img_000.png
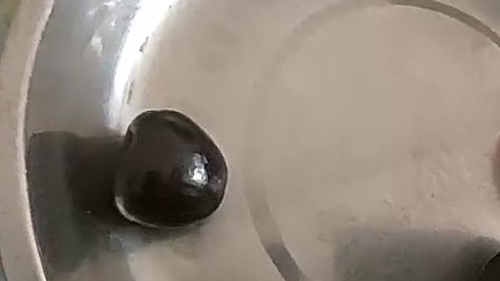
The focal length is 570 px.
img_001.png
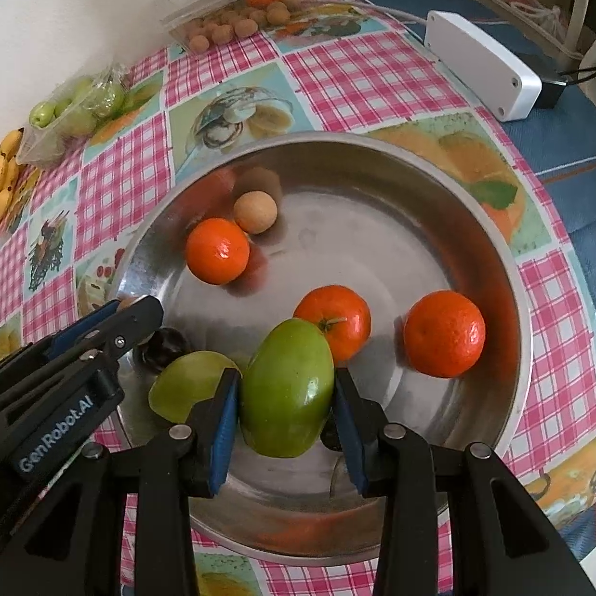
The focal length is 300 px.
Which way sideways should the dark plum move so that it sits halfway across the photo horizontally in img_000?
right
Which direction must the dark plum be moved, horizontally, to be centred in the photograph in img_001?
right
